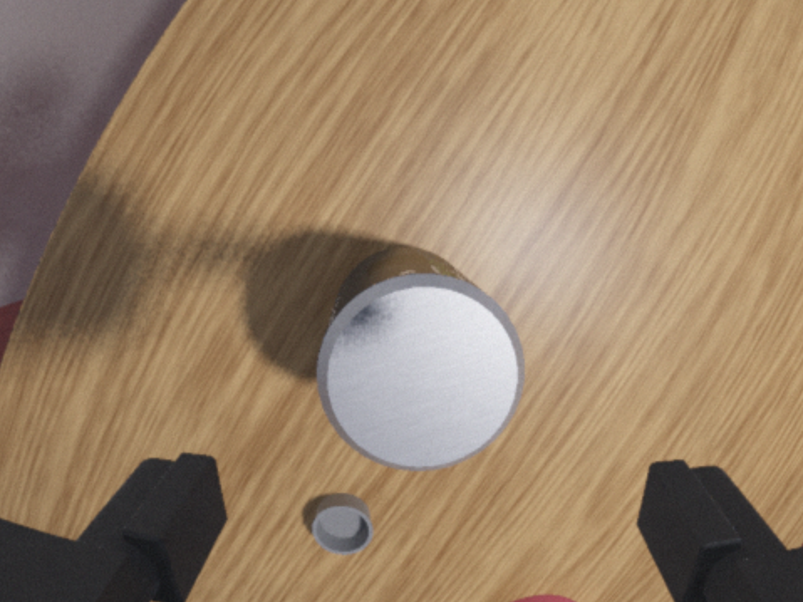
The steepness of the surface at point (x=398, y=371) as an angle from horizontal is 0°.
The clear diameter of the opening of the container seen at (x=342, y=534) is 30 millimetres.
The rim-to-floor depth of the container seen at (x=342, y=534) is 13 millimetres.
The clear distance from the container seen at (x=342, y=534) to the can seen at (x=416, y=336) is 75 millimetres.
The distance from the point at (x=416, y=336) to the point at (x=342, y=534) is 188 millimetres.
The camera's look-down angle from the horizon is 79°.
